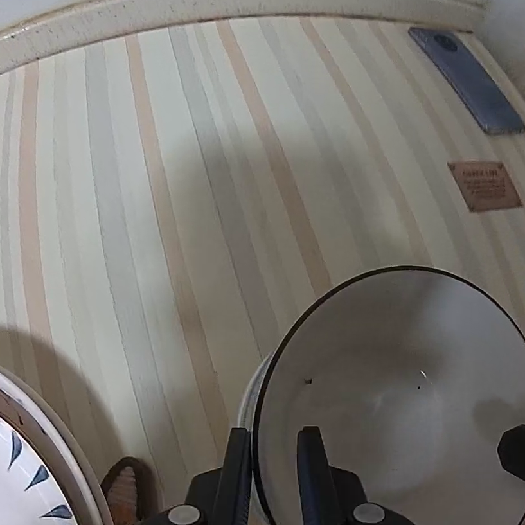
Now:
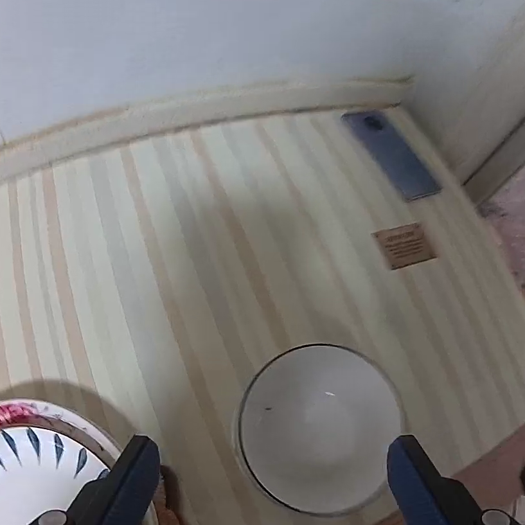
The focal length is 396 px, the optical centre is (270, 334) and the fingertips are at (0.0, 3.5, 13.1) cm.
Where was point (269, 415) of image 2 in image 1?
[307, 390]
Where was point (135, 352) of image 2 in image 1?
[111, 291]
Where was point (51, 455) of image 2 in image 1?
out of view
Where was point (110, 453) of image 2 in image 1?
[51, 438]
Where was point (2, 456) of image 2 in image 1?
out of view
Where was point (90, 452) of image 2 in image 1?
[20, 436]
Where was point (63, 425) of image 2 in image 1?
out of view
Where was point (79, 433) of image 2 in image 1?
[13, 405]
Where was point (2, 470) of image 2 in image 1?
out of view
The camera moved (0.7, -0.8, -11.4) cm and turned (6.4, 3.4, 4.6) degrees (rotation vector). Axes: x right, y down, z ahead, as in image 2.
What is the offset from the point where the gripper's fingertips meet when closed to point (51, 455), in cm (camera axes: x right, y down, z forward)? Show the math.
Match in image 1: out of view, so can't triangulate
Depth ~ 27.1 cm
Right of the camera ~ -17.5 cm
Down from the camera ~ 9.7 cm
From the fingertips = (right, down, depth) - fingertips = (-17.5, 9.7, 27.1) - (0.0, 3.5, 13.1) = (-17.5, 6.2, 14.0) cm
Would closing now pinch that exact spot? no
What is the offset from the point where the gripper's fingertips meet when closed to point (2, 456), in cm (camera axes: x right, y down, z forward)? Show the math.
Match in image 1: out of view, so can't triangulate
Depth ~ 26.0 cm
Right of the camera ~ -22.1 cm
Down from the camera ~ 10.1 cm
From the fingertips = (right, down, depth) - fingertips = (-22.1, 10.1, 26.0) - (0.0, 3.5, 13.1) = (-22.1, 6.6, 12.9) cm
Would closing now pinch that exact spot? no
